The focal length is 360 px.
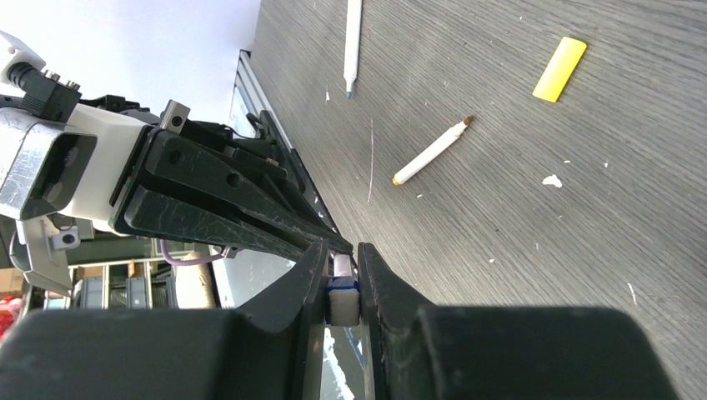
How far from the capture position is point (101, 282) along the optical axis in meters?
3.866

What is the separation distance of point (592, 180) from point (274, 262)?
0.470 m

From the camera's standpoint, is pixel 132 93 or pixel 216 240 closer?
pixel 216 240

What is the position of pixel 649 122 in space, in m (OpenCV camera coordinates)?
(0.132, -0.036, 0.157)

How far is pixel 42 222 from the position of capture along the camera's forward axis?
791 millimetres

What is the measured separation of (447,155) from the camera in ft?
0.848

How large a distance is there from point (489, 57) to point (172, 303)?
451.2 centimetres

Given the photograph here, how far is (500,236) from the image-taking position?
0.223 m

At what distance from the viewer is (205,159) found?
0.193 meters

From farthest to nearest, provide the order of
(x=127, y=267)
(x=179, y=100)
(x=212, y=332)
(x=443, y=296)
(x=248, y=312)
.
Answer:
1. (x=127, y=267)
2. (x=179, y=100)
3. (x=443, y=296)
4. (x=248, y=312)
5. (x=212, y=332)

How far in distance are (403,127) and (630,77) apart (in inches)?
6.36

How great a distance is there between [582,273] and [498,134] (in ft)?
0.302

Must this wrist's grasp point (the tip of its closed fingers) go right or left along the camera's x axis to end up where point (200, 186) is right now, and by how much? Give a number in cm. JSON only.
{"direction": "left", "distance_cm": 7.7}

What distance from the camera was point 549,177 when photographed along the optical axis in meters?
0.196

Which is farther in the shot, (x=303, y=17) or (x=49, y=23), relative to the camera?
(x=49, y=23)

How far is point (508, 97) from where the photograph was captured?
0.215 metres

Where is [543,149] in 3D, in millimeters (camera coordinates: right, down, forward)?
(107, -30, 198)

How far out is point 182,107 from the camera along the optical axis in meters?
0.199

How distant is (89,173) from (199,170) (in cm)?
5.4

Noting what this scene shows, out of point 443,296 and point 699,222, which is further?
point 443,296

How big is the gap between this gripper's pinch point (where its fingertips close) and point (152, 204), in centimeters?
10.7

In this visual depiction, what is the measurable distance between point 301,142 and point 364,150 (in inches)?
5.99

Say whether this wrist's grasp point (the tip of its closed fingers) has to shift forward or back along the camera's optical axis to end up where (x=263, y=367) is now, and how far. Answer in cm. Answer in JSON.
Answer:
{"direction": "back", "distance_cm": 9.9}

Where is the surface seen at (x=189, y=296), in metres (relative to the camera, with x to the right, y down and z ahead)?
(-0.495, 0.285, 1.116)

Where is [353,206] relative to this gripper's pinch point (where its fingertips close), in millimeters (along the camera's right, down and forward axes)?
(7, -16, 221)

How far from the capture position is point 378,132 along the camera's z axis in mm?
329

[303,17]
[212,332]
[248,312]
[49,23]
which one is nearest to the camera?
[212,332]
